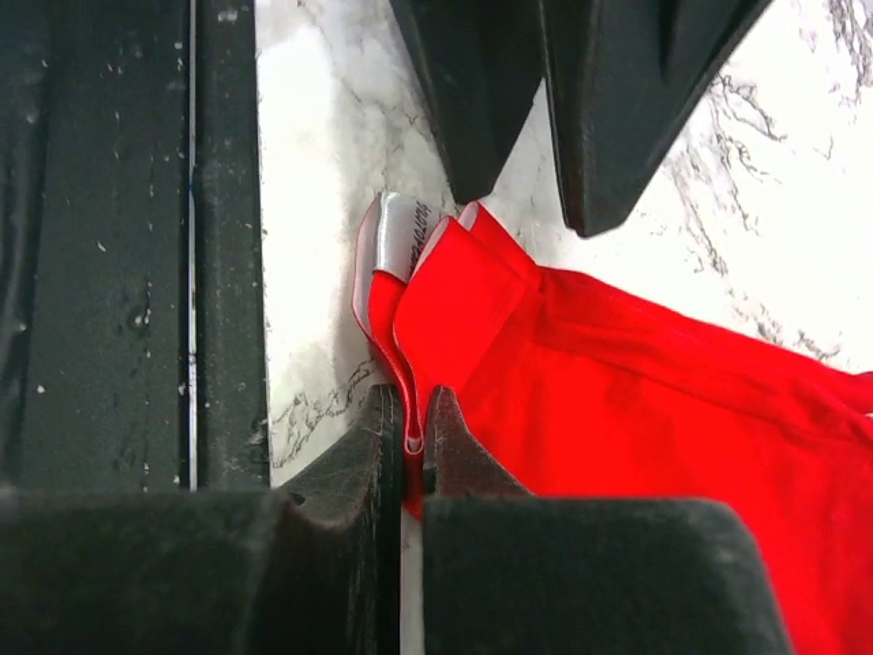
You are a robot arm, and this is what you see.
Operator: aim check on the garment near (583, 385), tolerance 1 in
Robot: no
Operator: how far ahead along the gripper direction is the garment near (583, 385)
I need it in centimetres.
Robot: 1.6 cm
